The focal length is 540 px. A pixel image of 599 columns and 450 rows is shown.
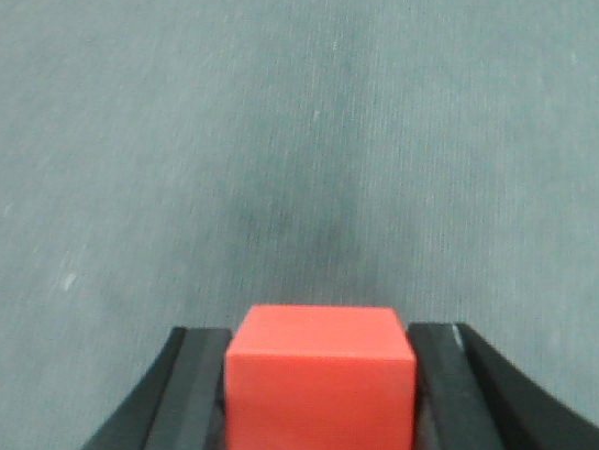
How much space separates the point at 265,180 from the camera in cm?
27.7

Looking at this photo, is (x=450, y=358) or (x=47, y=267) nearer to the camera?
(x=450, y=358)

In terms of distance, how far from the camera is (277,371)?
0.315ft

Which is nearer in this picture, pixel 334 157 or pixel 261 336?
pixel 261 336

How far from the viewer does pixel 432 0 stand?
308mm

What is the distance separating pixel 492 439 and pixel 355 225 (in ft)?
0.653

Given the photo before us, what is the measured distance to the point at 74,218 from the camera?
26.5 cm

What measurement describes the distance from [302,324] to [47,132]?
21.7 cm

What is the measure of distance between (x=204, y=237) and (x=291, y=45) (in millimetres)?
115

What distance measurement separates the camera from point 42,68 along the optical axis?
279 mm

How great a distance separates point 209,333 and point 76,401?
0.577 feet

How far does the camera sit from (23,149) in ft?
0.886

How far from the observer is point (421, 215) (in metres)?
0.281

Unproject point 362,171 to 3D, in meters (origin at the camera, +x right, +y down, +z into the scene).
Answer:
(0.033, -0.029, 0.283)

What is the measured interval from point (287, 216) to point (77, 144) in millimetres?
110

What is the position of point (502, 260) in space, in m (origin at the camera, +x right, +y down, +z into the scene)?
(0.106, 0.018, 0.280)

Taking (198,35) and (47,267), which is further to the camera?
(198,35)

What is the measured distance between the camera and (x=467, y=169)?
289mm

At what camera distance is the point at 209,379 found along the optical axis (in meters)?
0.093

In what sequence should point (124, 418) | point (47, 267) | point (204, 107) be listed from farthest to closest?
point (204, 107) → point (47, 267) → point (124, 418)

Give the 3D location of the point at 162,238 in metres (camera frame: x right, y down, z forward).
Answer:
(-0.067, 0.006, 0.267)

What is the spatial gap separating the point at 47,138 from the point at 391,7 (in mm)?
197

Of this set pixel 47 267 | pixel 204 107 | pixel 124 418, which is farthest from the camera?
pixel 204 107
